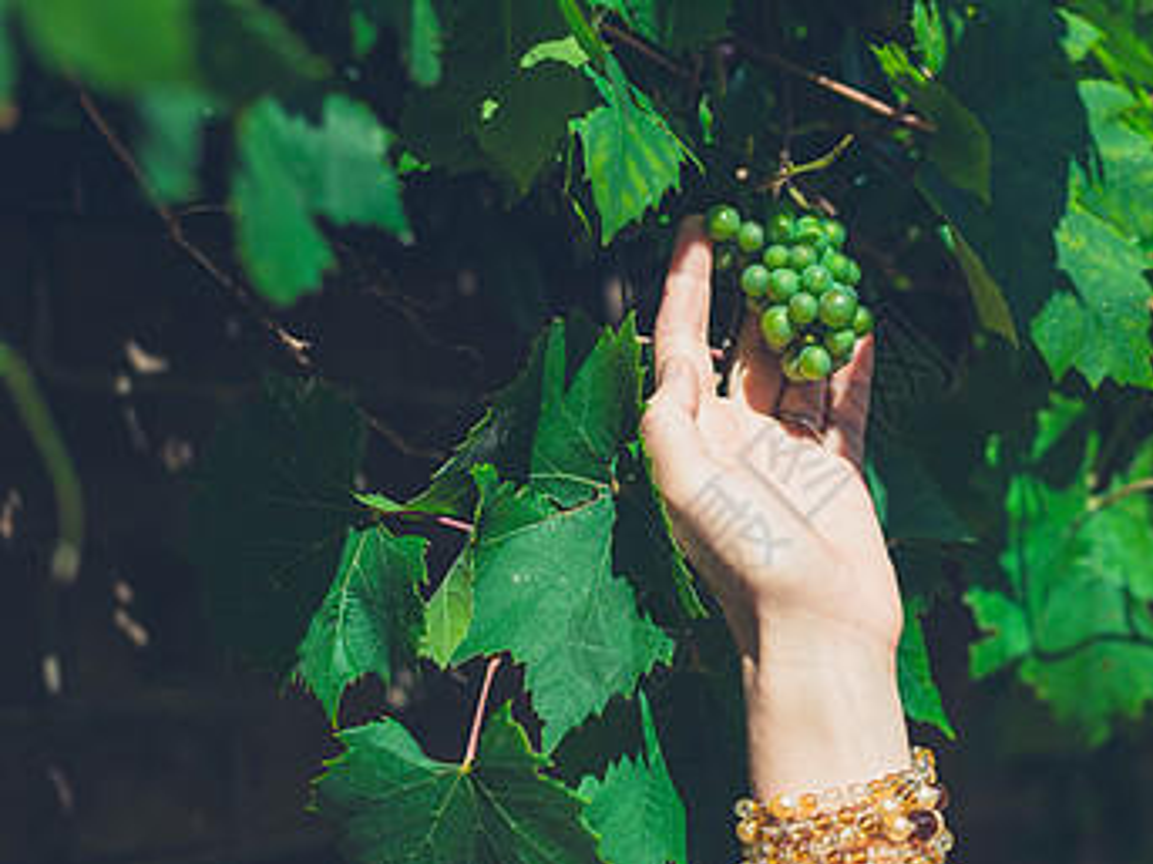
est. distance the grape cluster located at <794, 287> to the beaded bracelet located at <848, 855>: 17.9 cm
